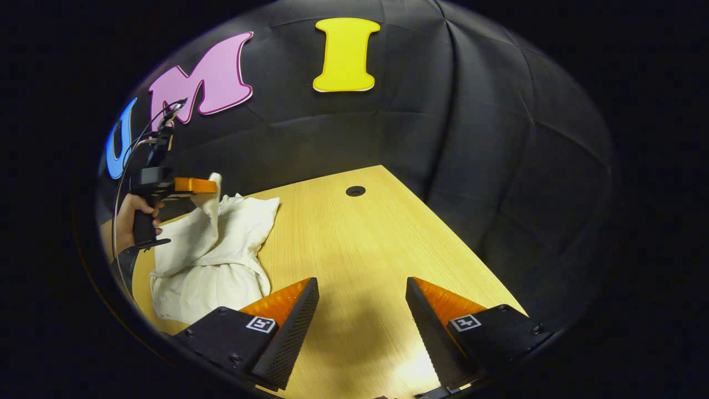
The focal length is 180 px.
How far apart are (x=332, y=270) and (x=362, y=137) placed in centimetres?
43.8

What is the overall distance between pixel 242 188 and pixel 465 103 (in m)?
0.807

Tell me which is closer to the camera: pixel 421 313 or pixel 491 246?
pixel 421 313

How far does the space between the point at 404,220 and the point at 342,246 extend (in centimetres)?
14.5

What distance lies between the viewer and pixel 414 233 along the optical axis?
1.103 feet

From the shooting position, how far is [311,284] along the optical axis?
130 mm

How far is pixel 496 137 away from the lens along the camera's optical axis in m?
0.388

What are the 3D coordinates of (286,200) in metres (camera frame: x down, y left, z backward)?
(-0.011, 0.200, -0.488)

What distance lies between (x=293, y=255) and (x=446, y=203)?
1.845 feet

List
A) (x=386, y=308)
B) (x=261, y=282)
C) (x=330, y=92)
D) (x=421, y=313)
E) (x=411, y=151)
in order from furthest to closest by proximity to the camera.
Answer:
(x=411, y=151), (x=330, y=92), (x=261, y=282), (x=386, y=308), (x=421, y=313)

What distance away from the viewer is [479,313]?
0.200ft

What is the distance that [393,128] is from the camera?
20.56 inches

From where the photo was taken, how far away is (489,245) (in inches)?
20.97

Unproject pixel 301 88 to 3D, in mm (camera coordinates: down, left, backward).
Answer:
(-333, 137, -345)

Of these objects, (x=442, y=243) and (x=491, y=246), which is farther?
(x=491, y=246)

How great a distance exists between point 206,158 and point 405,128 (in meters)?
0.640

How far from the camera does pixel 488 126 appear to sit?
39.2 cm

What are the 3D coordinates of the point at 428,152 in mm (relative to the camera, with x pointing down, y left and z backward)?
(-212, -264, -583)

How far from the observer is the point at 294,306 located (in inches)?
3.68

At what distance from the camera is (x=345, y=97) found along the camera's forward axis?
1.328ft

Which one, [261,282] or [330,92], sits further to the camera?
[330,92]

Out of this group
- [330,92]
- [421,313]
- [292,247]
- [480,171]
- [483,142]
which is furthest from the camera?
[480,171]

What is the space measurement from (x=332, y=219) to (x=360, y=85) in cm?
41.3
